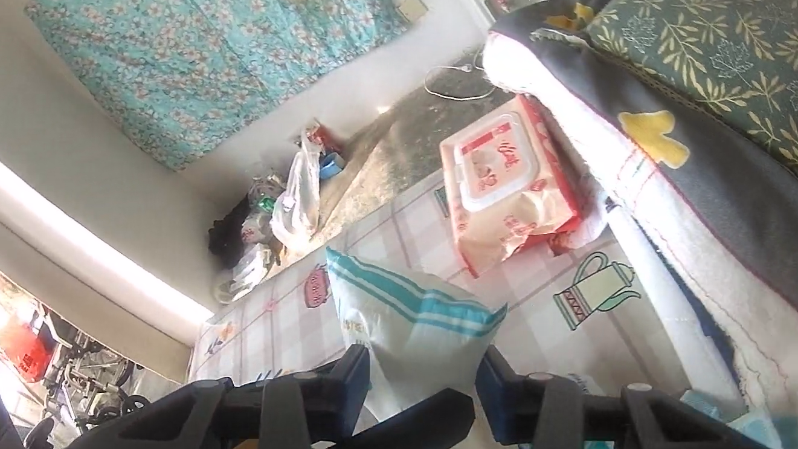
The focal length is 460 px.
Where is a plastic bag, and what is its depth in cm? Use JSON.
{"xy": [293, 223], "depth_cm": 169.9}
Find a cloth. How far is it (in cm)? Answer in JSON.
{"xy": [203, 2], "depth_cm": 139.4}
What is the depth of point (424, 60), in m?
1.72
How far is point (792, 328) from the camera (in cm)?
18.8
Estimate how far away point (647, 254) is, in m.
0.32
